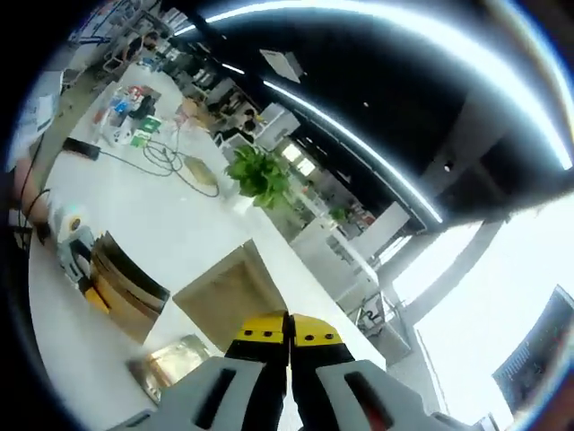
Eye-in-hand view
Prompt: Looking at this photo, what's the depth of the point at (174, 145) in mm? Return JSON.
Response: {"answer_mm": 845}

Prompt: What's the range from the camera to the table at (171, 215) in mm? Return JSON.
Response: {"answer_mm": 507}

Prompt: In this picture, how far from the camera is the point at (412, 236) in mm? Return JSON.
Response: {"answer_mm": 5226}

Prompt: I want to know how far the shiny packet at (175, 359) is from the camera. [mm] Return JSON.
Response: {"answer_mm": 220}

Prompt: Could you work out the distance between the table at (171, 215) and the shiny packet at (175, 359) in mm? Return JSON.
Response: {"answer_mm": 428}

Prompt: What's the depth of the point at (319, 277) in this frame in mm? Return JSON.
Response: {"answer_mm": 1141}

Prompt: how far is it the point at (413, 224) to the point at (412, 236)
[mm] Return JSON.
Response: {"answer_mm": 386}

